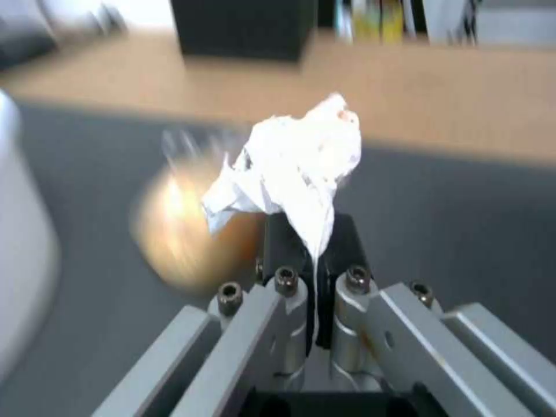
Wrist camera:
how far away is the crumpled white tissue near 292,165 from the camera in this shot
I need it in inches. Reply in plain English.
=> The distance between the lens and the crumpled white tissue near 292,165 is 4.5 in.
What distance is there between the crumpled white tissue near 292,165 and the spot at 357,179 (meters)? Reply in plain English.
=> The estimated distance from the spot at 357,179 to the crumpled white tissue near 292,165 is 0.170 m.
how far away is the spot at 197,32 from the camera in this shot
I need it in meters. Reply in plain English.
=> Seen from the camera, the spot at 197,32 lies at a depth of 0.437 m.
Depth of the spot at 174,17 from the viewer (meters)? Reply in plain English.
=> The camera sees the spot at 174,17 at a depth of 0.436 m.
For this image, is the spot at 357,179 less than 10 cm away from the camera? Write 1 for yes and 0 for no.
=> 0
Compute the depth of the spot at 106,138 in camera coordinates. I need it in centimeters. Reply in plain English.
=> Along the camera's viewing axis, the spot at 106,138 is 33.3 cm out.
